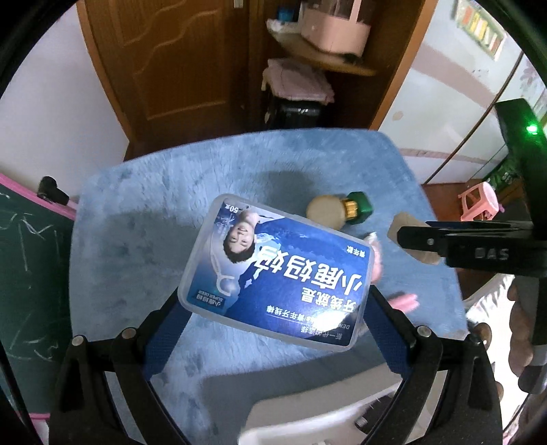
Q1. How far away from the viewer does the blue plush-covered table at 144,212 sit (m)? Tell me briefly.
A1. The blue plush-covered table at 144,212 appears at a camera distance of 0.275 m.

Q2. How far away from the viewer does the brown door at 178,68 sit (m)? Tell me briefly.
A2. The brown door at 178,68 appears at a camera distance of 0.781 m.

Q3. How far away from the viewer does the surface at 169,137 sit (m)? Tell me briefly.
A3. The surface at 169,137 appears at a camera distance of 1.204 m.

